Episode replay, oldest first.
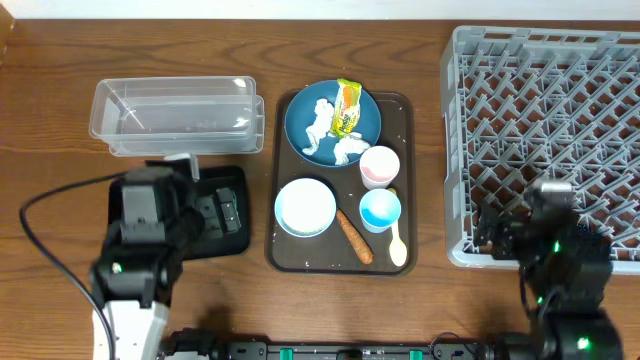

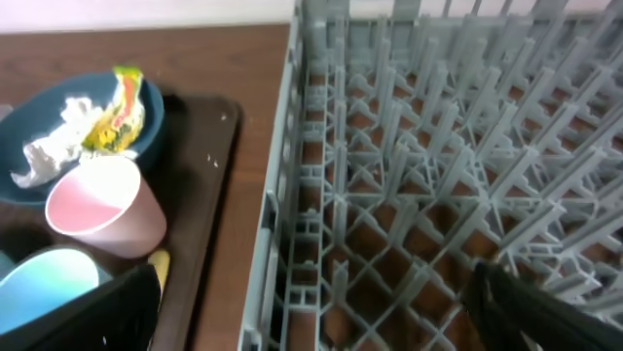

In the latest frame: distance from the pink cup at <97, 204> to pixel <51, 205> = 41 mm
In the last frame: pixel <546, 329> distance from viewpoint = 66 mm
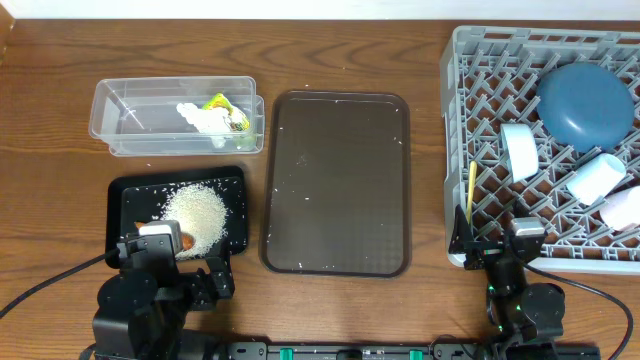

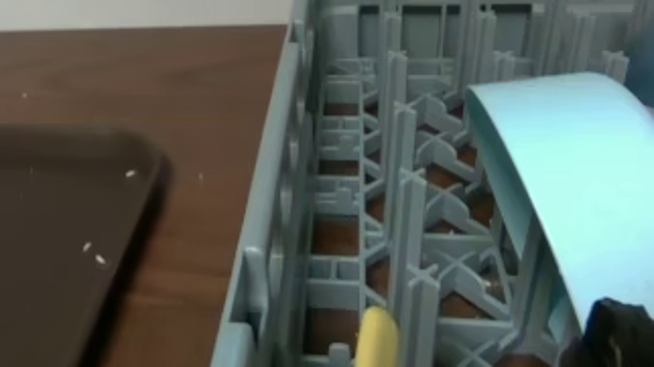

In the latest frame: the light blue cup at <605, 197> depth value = 205 mm
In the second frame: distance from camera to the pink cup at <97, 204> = 294 mm
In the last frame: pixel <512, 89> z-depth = 240 mm
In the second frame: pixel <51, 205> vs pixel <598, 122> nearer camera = pixel <51, 205>
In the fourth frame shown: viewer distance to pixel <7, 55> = 546 mm
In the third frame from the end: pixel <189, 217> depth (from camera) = 336 mm
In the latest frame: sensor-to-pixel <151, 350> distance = 303 mm
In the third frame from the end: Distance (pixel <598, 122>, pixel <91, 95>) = 631 mm
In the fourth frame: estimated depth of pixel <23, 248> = 349 mm
